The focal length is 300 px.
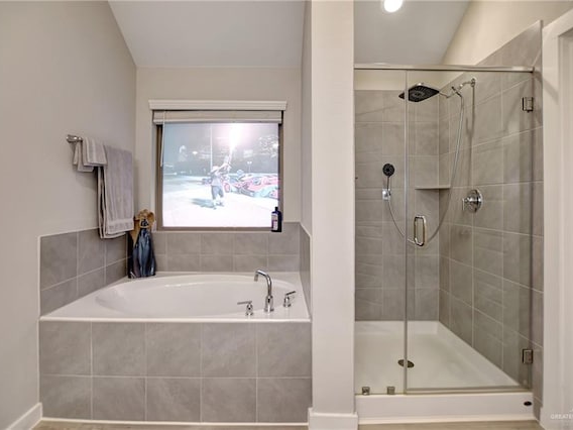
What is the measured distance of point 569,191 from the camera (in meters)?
1.48

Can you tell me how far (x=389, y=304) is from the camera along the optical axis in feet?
7.32

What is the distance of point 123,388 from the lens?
1.60 meters

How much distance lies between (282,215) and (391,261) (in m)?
1.07

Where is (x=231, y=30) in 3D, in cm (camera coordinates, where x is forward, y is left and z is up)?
(247, 45, 150)

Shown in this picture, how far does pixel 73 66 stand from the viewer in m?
1.93

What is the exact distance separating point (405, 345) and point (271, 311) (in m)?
0.89

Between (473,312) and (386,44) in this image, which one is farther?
(386,44)

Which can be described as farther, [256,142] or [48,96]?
[256,142]

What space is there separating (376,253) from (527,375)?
1034mm

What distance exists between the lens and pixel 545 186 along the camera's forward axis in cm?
155

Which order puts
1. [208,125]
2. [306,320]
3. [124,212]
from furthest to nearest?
[208,125] > [124,212] > [306,320]

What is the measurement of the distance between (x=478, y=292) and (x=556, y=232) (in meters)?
0.59

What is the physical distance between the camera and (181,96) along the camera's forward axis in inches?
107

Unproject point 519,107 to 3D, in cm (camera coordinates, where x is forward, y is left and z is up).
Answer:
(170, -130, 60)

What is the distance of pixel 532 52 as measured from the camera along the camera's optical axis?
166cm

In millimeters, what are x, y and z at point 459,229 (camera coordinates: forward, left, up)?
(2006, -1143, -97)

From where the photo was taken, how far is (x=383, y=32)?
2491mm

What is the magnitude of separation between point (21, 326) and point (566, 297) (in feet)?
8.95

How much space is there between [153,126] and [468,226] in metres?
2.69

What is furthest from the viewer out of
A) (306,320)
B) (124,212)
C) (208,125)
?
(208,125)

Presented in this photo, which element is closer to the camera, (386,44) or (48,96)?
(48,96)

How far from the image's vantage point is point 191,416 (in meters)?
1.59
